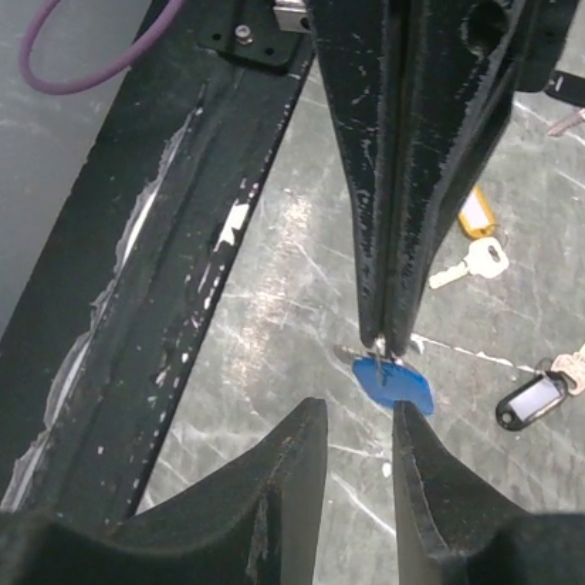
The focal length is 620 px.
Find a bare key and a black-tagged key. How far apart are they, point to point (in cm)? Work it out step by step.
Bare key: at (486, 261), depth ≈ 40.4 cm
Black-tagged key: at (541, 394), depth ≈ 37.8 cm
Gap in the image plane ≈ 8.9 cm
Depth gap = 40.4 - 37.8 = 2.6 cm
Total distance = sqrt(gap in the image plane^2 + depth gap^2) = sqrt(8.9^2 + 2.6^2) = 9.3 cm
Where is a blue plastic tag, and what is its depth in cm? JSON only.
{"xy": [395, 375], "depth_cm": 16.9}
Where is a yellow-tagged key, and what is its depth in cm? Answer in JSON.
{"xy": [479, 220], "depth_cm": 40.8}
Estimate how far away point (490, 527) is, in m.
0.075
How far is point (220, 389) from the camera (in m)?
0.382
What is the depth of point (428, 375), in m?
0.385
